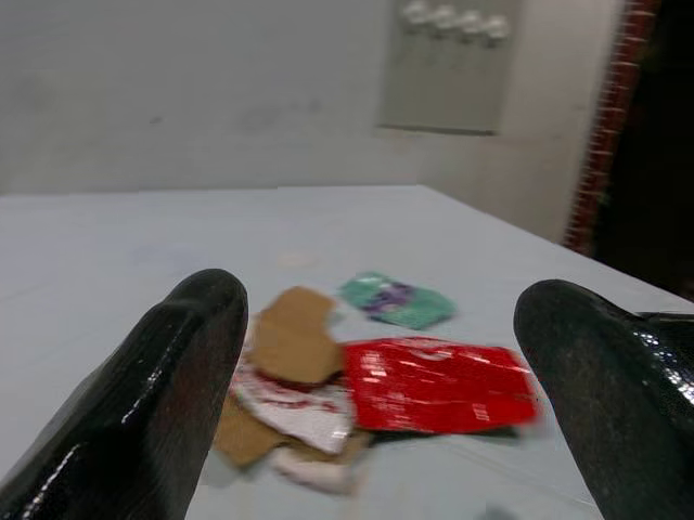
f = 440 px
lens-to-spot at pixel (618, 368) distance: 6.8 cm.
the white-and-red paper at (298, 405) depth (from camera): 25.6 cm.
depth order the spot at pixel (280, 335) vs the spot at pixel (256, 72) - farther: The spot at pixel (256, 72).
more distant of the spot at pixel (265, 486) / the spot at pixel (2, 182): The spot at pixel (2, 182).
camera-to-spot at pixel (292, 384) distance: 27.2 cm.
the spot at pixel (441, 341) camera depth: 29.1 cm.
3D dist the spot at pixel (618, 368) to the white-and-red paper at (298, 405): 21.2 cm.
